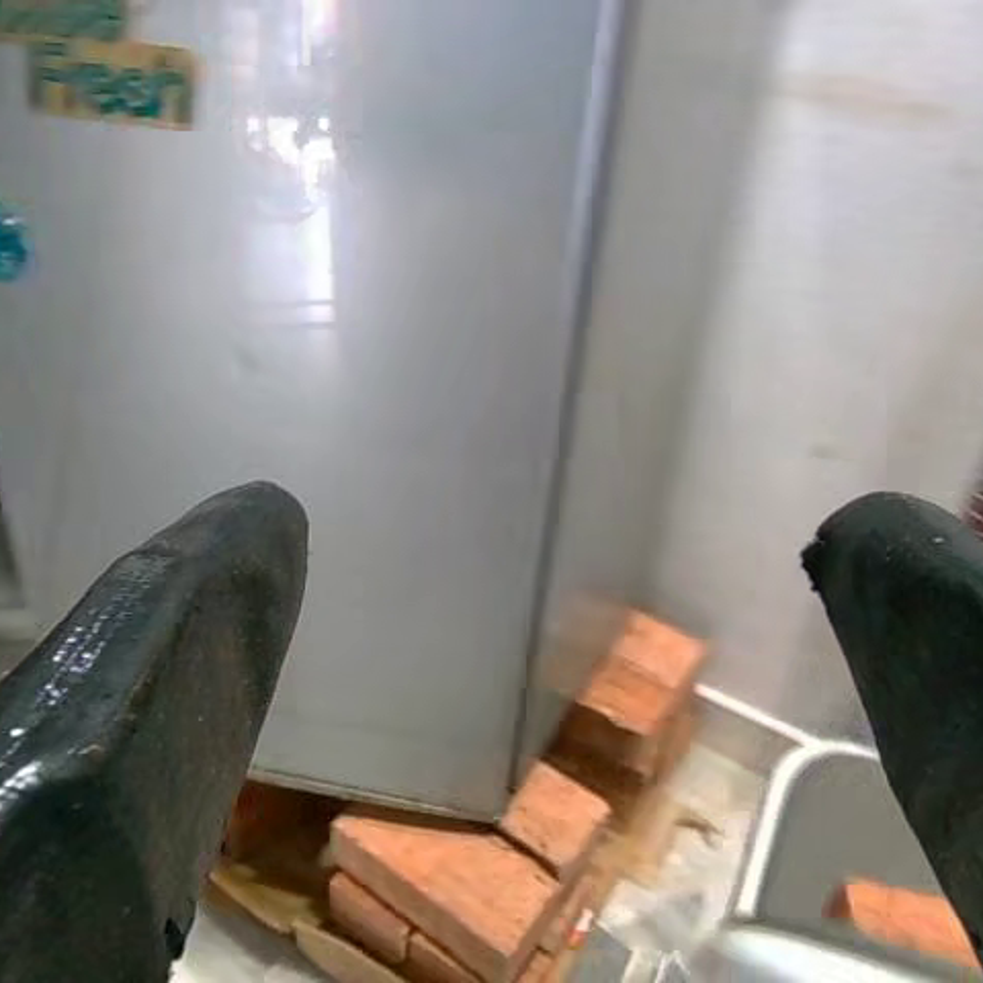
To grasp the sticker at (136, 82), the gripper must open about 42 mm.
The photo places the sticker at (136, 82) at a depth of 453 mm.
